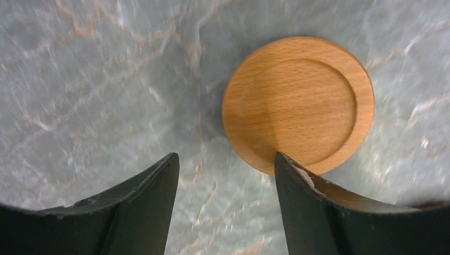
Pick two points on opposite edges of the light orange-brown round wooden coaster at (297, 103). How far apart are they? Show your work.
True size ≈ 8.6 cm
Opposite edges: (222, 107), (374, 104)
Size in the image = √((374 − 222)² + (107 − 104)²) = 152 px
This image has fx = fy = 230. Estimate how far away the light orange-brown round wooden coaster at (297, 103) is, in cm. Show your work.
Distance = focal length × true size / size in the image = 230 × 8.6 / 152 = 13.0 cm
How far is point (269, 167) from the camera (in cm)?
15.3
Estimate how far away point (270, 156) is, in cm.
15.0
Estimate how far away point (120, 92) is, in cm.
15.7
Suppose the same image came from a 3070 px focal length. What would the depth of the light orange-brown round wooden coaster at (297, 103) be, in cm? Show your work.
Distance = focal length × true size / size in the image = 3070 × 8.6 / 152 = 173.7 cm
